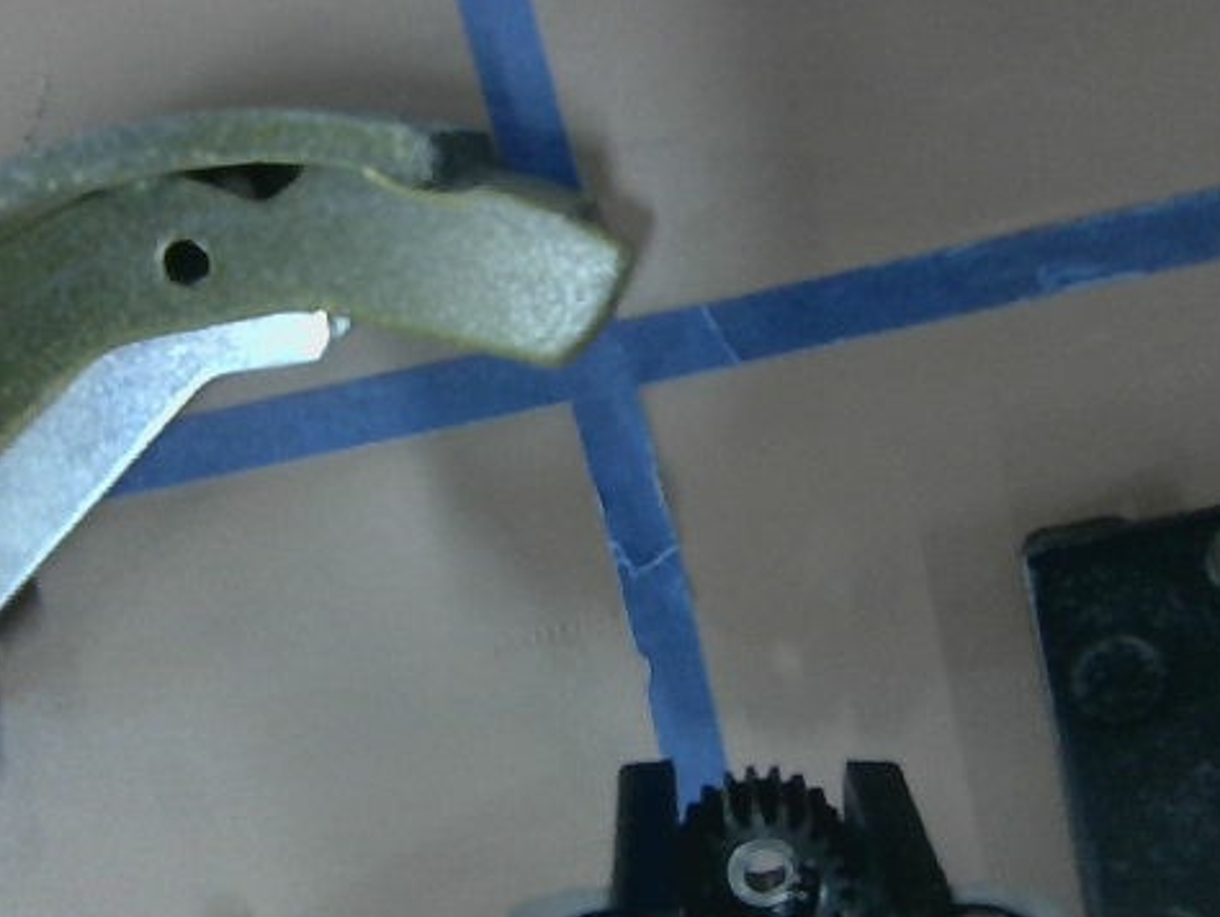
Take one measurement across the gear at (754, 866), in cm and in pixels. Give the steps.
Real size ≈ 1.8 cm
Edges: (685, 866), (848, 866)
Size in the image = 848 − 685 = 163 px
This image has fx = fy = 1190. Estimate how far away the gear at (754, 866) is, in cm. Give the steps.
Distance from the camera = focal length × real size ÷ size in the image = 1190 × 1.8 ÷ 163 = 13.1 cm
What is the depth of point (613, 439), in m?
0.177
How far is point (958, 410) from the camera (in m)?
0.174
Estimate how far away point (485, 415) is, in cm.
17.7
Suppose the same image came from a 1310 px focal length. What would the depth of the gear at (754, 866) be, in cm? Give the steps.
Distance from the camera = focal length × real size ÷ size in the image = 1310 × 1.8 ÷ 163 = 14.5 cm
